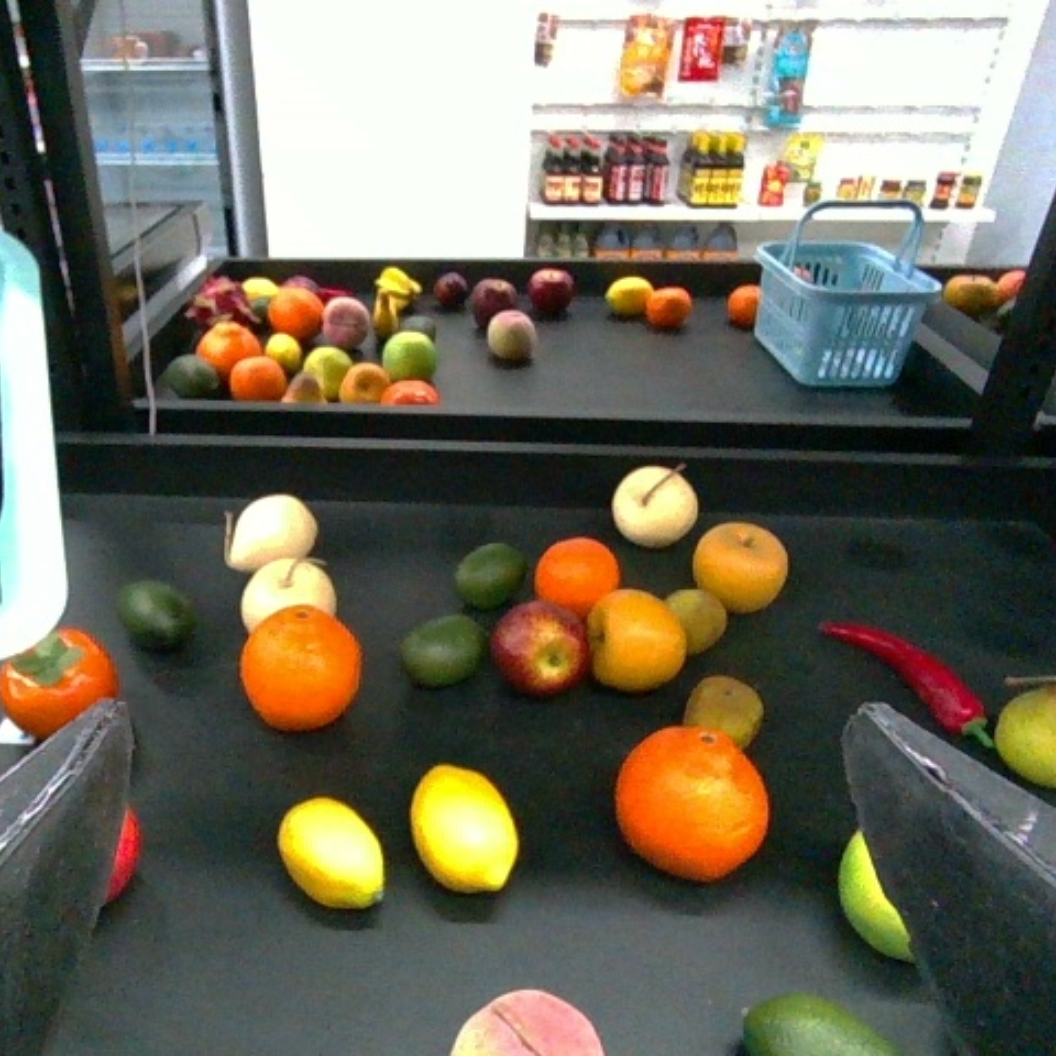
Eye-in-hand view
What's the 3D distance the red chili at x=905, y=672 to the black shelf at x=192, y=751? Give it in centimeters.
61.9 cm
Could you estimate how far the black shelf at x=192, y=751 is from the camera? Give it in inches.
28.0 in
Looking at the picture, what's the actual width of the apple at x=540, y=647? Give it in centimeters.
8.2 cm
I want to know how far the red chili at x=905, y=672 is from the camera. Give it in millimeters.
768 mm
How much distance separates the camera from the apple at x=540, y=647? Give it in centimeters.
73.6 cm
